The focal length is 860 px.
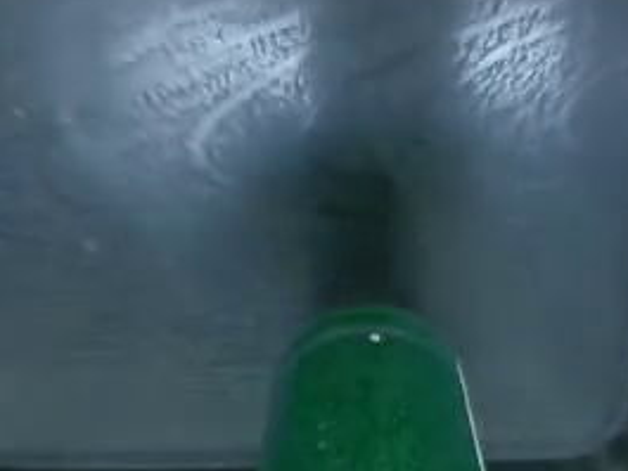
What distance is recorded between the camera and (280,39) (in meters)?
0.262

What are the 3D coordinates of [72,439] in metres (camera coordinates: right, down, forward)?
(-0.092, 0.074, 0.311)

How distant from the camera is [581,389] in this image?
0.294m

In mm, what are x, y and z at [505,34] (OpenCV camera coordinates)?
(58, -63, 257)

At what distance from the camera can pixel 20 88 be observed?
10.63 inches

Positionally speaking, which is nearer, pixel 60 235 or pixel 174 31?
pixel 174 31

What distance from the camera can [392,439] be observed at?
150 millimetres

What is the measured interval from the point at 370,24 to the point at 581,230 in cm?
9.6

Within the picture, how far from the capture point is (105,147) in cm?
27.5

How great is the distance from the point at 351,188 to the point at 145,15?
0.280ft

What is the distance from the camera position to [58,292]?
0.957 ft

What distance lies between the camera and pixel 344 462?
143mm

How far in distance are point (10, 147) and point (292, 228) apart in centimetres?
9.8

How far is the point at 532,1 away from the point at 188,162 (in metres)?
0.118

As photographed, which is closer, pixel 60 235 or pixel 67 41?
pixel 67 41

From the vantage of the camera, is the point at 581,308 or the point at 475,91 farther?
the point at 581,308

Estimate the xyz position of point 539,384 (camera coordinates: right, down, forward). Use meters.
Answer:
(0.079, 0.052, 0.294)

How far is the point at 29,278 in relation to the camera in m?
0.291

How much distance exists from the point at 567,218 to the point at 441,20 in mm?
77

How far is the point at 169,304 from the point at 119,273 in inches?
0.79

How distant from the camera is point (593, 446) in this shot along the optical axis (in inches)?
11.81
